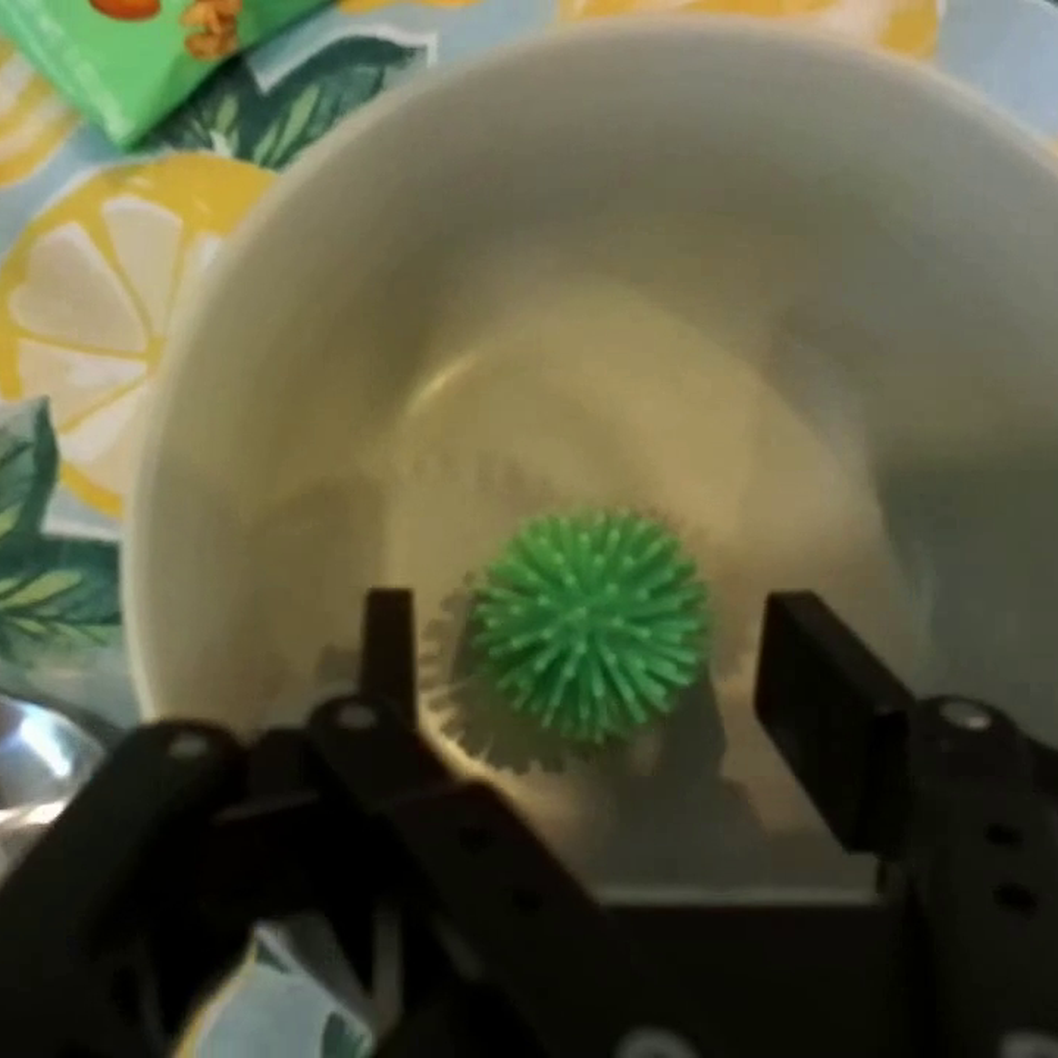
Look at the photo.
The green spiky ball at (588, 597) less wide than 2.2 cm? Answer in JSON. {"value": false}
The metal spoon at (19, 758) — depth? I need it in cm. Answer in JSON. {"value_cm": 18.9}
